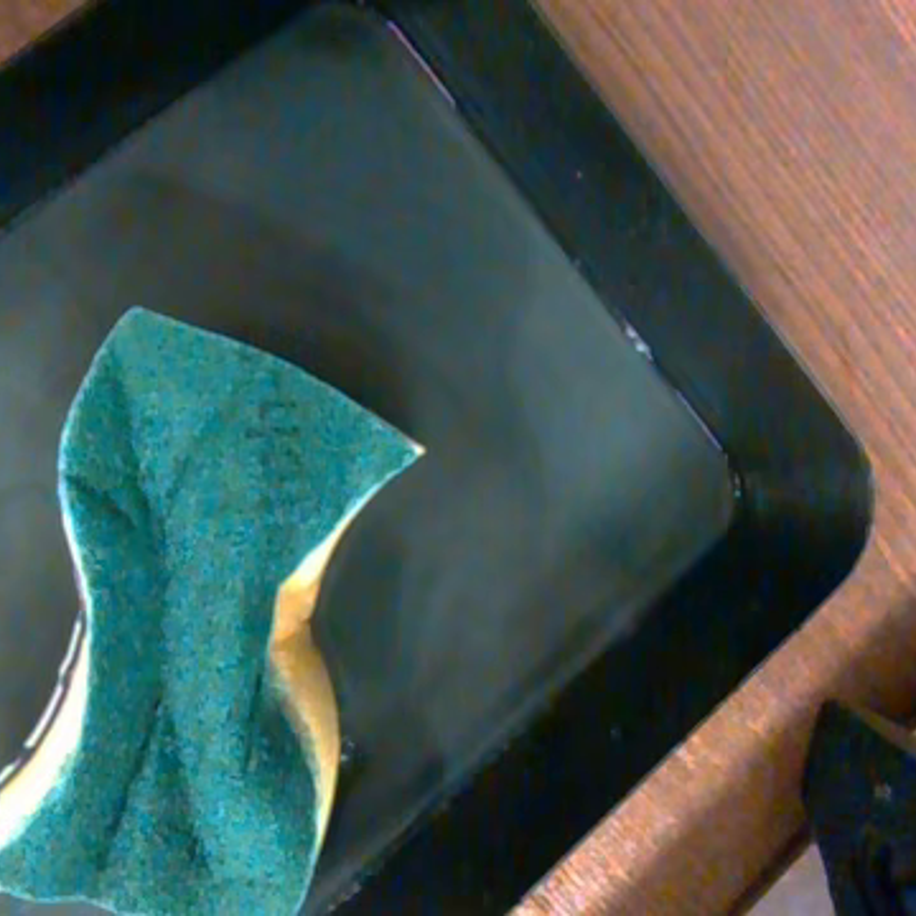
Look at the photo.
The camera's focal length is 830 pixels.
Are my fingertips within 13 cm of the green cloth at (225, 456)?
Yes
